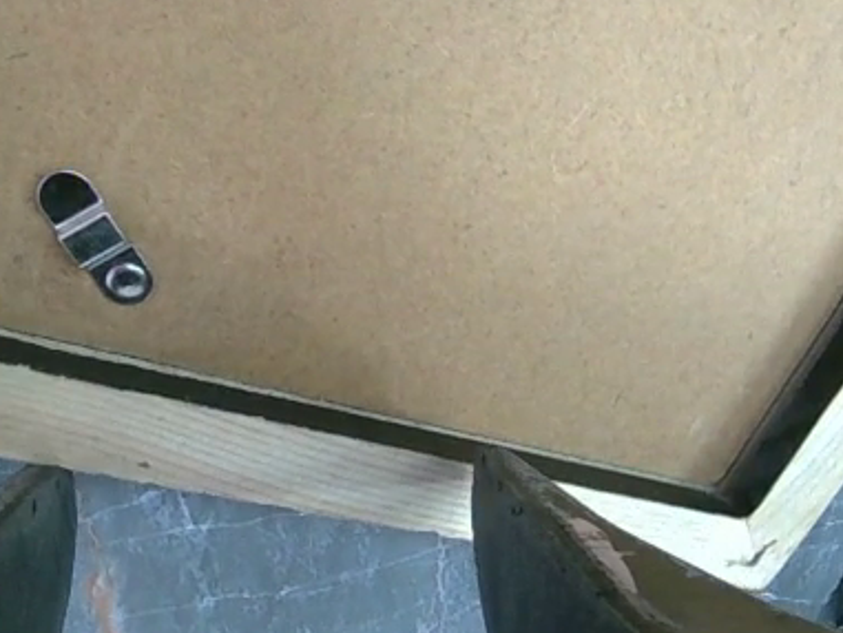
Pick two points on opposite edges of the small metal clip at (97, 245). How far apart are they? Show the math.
True size ≈ 2.2 cm
Edge pixels: (50, 176), (136, 302)
Size in pixels = √((136 − 50)² + (302 − 176)²) = 153 px
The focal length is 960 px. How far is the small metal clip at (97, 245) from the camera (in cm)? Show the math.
Distance = focal length × true size ÷ size in pixels = 960 × 2.2 ÷ 153 = 13.8 cm
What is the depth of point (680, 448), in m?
0.171
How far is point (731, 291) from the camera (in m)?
0.156
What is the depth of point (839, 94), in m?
0.141
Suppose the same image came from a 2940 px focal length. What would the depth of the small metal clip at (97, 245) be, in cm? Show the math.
Distance = focal length × true size ÷ size in pixels = 2940 × 2.2 ÷ 153 = 42.3 cm
